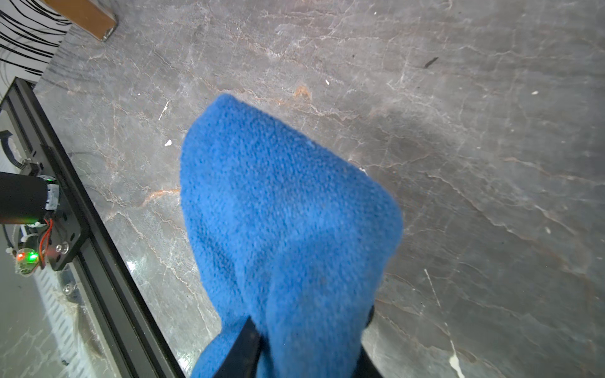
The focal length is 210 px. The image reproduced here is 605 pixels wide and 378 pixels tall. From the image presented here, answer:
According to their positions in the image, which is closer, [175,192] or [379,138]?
[379,138]

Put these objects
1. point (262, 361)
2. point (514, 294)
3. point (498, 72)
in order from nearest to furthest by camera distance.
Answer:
1. point (262, 361)
2. point (514, 294)
3. point (498, 72)

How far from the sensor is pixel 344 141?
0.188 meters

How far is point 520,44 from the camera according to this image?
0.508ft

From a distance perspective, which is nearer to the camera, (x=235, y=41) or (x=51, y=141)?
(x=235, y=41)

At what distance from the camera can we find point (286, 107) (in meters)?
0.213

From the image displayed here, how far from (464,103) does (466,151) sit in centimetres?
3.5

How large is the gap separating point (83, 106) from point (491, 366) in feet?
1.811

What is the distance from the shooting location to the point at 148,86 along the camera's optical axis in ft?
0.949

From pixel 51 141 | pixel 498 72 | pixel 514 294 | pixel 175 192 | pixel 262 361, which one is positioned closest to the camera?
pixel 262 361

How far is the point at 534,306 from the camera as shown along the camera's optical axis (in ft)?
0.434

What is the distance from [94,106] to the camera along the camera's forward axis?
325mm

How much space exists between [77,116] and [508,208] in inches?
21.50

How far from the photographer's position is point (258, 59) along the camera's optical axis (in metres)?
0.233

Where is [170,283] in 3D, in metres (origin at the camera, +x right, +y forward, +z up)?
(-0.136, 0.228, -0.097)

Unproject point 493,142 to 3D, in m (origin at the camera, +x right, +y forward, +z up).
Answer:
(0.142, 0.152, 0.031)

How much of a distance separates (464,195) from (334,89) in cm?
13.3

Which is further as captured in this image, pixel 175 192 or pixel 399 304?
pixel 175 192

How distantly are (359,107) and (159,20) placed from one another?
318 mm

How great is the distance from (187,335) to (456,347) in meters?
0.231

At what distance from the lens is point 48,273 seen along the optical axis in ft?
0.960

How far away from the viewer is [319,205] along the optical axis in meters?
0.066

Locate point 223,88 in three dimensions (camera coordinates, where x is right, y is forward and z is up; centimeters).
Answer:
(-8.4, 24.4, 10.8)
